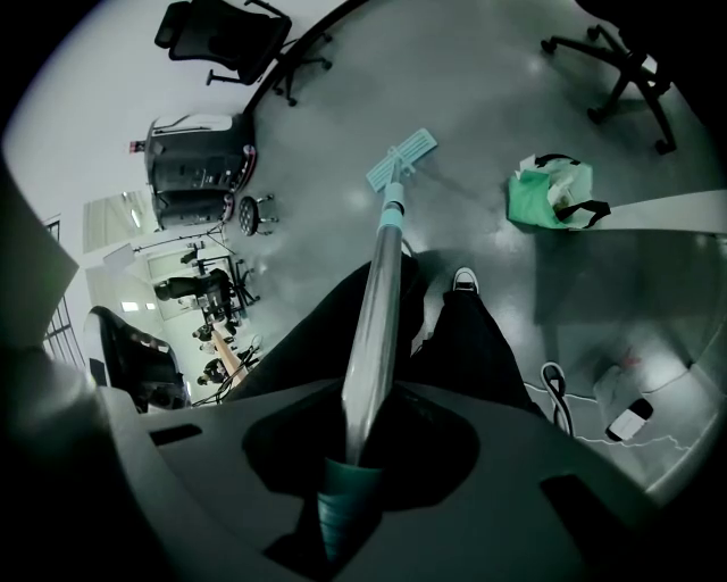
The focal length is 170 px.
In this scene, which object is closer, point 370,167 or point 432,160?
point 432,160

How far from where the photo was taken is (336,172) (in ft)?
2.893

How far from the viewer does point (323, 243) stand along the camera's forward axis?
110.5 cm

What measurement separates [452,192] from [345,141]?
26.37 inches

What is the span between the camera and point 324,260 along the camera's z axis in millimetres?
1146

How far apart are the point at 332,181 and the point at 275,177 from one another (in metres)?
0.708

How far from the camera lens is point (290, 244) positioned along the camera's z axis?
132.5 cm

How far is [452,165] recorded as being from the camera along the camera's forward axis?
1.864ft

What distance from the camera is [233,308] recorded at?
8.313 ft

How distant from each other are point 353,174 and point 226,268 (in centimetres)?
301.3

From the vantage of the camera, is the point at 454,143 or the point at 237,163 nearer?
the point at 454,143

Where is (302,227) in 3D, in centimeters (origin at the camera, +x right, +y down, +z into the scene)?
(-44.8, -47.6, 117.7)

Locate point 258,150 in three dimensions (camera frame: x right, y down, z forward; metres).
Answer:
(-1.051, -1.420, 1.260)

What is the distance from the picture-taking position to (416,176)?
668 mm

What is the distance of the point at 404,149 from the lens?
63.2 centimetres

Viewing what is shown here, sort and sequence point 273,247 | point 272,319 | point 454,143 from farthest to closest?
1. point 272,319
2. point 273,247
3. point 454,143

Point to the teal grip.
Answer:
(339, 504)

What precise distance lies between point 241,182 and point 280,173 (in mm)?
699
